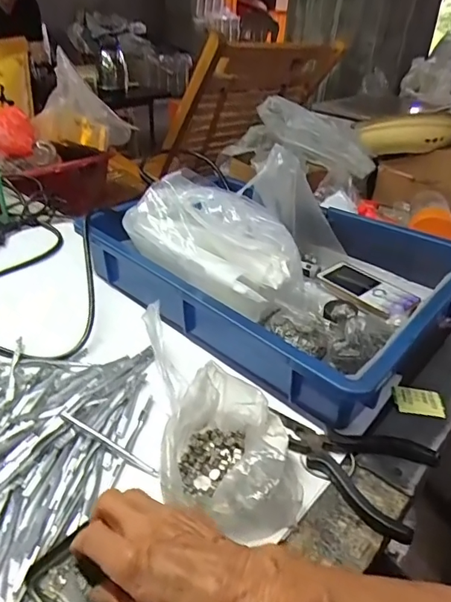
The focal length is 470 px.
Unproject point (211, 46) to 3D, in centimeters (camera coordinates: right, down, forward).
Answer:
(-3.8, -71.8, 134.2)

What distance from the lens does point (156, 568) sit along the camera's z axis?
262mm

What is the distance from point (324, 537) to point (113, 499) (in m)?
0.158

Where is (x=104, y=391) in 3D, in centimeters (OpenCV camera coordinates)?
(-11.8, 8.8, 46.3)

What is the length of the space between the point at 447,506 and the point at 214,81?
1.347 metres

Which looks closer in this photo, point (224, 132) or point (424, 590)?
point (424, 590)

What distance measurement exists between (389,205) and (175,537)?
33.68 inches

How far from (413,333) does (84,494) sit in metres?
0.312

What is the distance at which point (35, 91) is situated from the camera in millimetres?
1258

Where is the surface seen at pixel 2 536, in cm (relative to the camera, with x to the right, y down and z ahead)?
(-15.8, 16.6, 33.5)

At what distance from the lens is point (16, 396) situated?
17.62 inches

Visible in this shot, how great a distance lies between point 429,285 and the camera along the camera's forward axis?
1.981 ft

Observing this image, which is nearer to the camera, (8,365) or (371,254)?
(8,365)

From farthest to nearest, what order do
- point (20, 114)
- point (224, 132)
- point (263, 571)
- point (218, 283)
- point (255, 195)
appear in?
1. point (224, 132)
2. point (20, 114)
3. point (255, 195)
4. point (218, 283)
5. point (263, 571)

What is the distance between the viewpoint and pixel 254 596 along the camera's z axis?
0.254 m

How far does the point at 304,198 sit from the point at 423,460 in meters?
0.358

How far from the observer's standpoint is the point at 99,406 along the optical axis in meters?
0.446

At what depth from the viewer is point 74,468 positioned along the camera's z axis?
38.8 centimetres

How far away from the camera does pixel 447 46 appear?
6.049 feet

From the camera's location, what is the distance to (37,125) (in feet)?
3.493

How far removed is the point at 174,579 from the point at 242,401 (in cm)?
16.7

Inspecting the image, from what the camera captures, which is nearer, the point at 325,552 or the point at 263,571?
the point at 263,571

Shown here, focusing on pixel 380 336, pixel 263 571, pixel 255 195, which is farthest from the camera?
pixel 255 195
